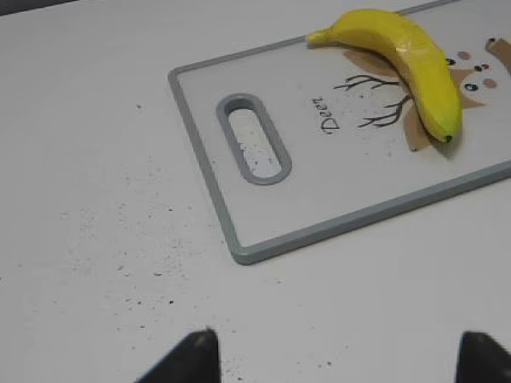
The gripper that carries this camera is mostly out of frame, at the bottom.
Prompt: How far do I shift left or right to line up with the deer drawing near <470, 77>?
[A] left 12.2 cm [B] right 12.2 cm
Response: [B]

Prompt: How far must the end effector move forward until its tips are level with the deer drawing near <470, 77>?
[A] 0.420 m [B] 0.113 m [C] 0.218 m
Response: [A]

